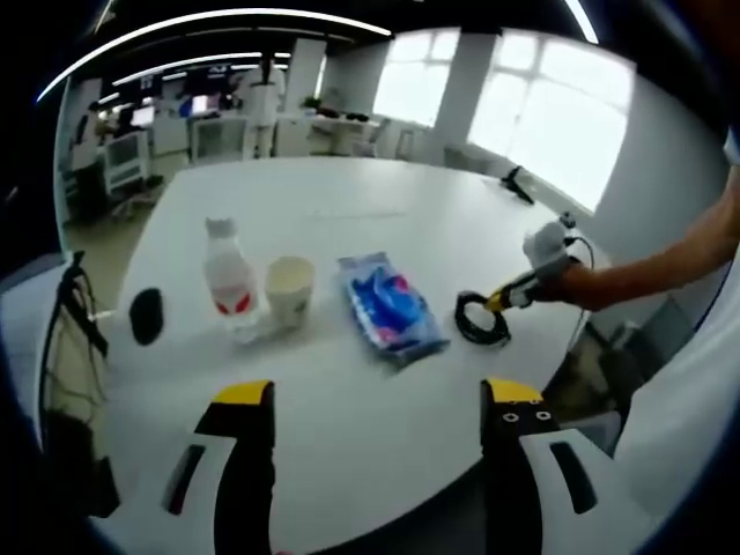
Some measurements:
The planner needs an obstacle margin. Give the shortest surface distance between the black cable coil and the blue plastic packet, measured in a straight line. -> 0.049 metres.
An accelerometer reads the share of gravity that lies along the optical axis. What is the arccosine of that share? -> 51 deg.
